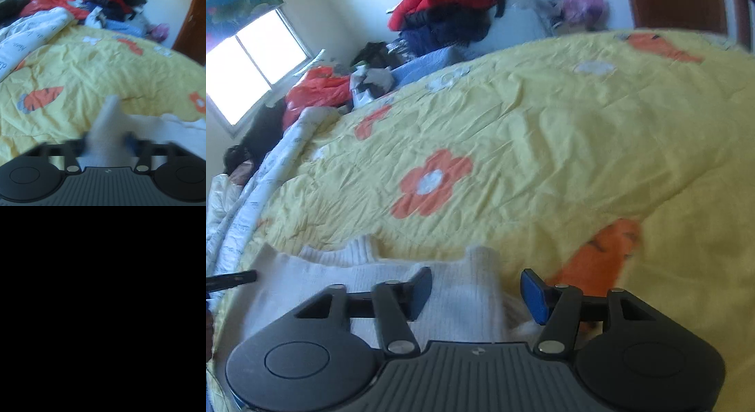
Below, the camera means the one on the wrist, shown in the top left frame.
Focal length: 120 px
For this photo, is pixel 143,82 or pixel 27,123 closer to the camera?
Pixel 27,123.
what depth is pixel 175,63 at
Around 39.5 centimetres.
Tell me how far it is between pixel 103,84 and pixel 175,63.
Around 35.0 centimetres.
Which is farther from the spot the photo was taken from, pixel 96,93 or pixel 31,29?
Pixel 31,29.
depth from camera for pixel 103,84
Around 23.9 centimetres.
